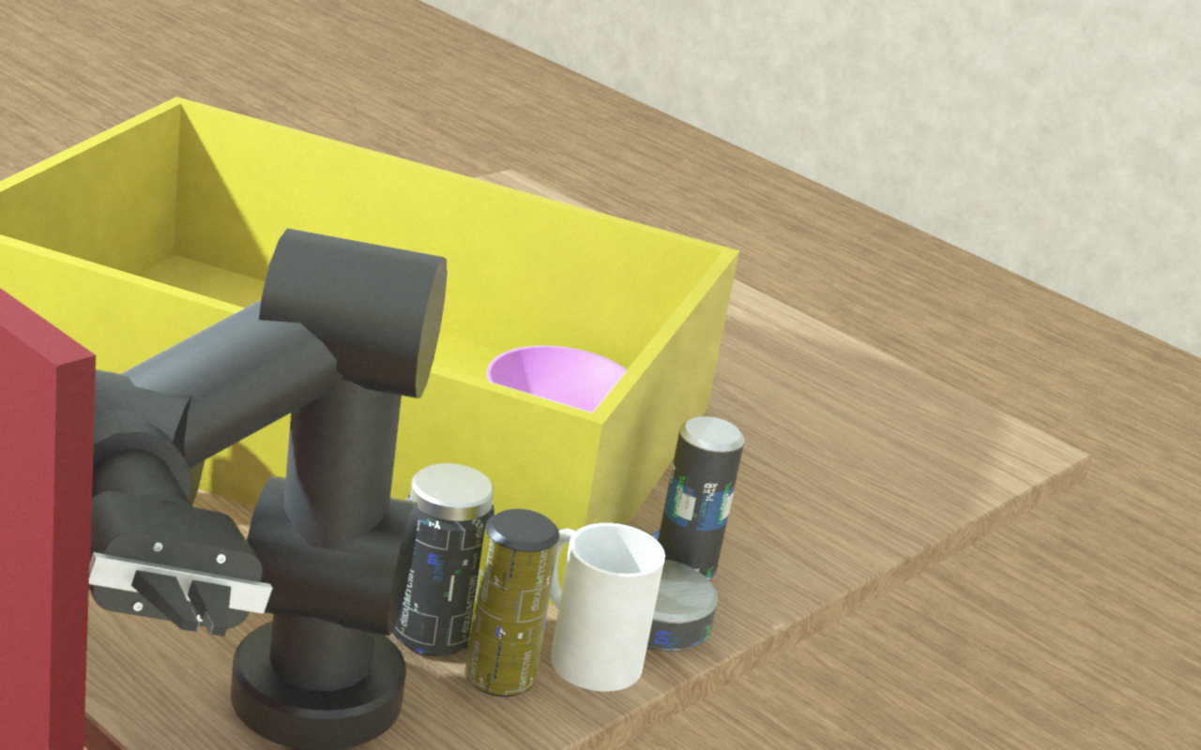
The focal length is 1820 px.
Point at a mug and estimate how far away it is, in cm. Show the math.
Position in the image: (605, 605)
Edges: (590, 689), (614, 524)
Apparent span = √((614 - 590)² + (689 - 524)²) = 167 px
True span ≈ 12.4 cm
Distance = focal length × true span / apparent span = 1820 × 12.4 / 167 = 135.1 cm
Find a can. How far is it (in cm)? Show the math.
Position in the image: (700, 492)
Edges: (684, 564), (715, 418)
Apparent span = √((715 - 684)² + (564 - 418)²) = 149 px
True span ≈ 12.3 cm
Distance = focal length × true span / apparent span = 1820 × 12.3 / 149 = 150.2 cm
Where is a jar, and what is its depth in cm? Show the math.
Position in the image: (445, 558)
Edges: (435, 655), (454, 464)
Apparent span = √((454 - 435)² + (655 - 464)²) = 192 px
True span ≈ 14.4 cm
Distance = focal length × true span / apparent span = 1820 × 14.4 / 192 = 136.5 cm
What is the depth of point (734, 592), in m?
1.502
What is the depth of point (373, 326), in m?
1.105
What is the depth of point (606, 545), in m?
1.375
